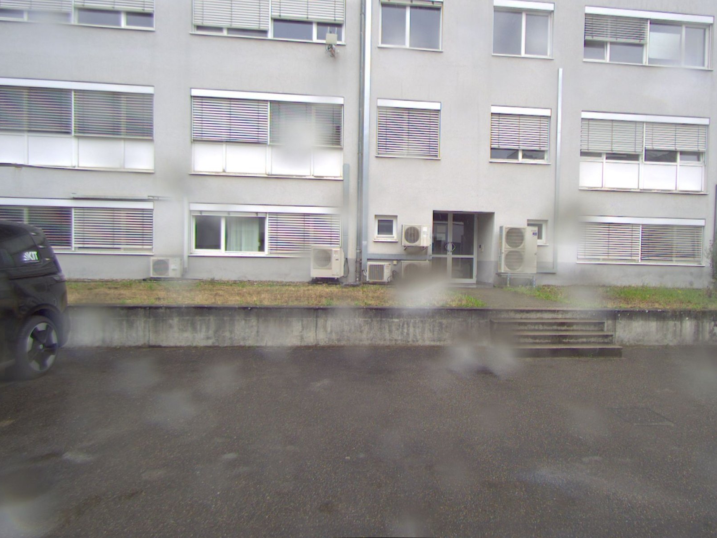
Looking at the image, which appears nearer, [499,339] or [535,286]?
[499,339]

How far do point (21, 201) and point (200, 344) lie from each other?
8.96m

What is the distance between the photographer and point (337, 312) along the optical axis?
298 inches

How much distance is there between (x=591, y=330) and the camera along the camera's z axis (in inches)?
287

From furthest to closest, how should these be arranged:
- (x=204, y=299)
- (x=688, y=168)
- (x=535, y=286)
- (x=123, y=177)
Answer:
(x=688, y=168)
(x=123, y=177)
(x=535, y=286)
(x=204, y=299)

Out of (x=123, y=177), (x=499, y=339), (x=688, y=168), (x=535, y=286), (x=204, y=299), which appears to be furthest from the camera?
(x=688, y=168)

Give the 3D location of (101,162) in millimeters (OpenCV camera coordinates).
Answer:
(-7116, -2830, 12798)

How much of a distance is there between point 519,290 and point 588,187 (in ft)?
16.6

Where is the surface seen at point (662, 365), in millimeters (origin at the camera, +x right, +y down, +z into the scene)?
(5539, 1689, 7668)

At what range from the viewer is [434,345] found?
7.56m

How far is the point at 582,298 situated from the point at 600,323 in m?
1.14

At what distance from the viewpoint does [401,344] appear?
758cm

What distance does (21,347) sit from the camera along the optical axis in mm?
5508

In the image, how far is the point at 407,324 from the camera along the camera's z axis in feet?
25.1

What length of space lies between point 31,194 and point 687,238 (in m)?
19.5

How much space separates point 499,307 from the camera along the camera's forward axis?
761cm

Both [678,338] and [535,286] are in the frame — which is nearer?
[678,338]

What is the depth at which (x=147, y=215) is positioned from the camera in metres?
12.9

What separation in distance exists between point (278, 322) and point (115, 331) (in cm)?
259

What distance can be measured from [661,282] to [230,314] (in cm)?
1169

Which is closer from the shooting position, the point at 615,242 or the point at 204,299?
the point at 204,299

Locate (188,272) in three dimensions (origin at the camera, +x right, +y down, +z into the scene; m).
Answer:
(-4.78, 0.11, 12.81)

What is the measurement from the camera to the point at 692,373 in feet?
25.5
